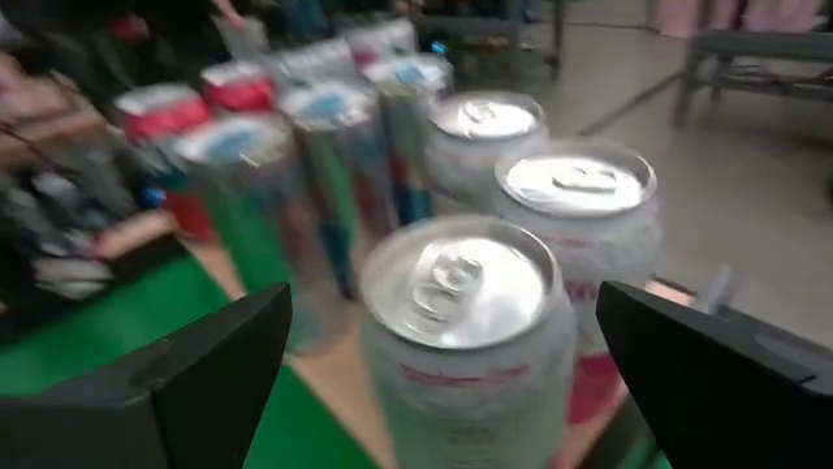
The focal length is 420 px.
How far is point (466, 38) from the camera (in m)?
3.38
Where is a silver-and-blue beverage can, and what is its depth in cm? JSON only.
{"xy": [411, 78], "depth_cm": 23.5}
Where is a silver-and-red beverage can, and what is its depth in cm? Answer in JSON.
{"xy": [163, 110], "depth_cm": 30.2}
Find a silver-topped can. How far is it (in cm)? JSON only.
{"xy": [470, 321], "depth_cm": 11.4}
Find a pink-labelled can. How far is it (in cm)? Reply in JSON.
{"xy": [577, 189], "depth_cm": 14.6}
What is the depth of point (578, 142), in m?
0.17
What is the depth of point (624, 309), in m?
0.10
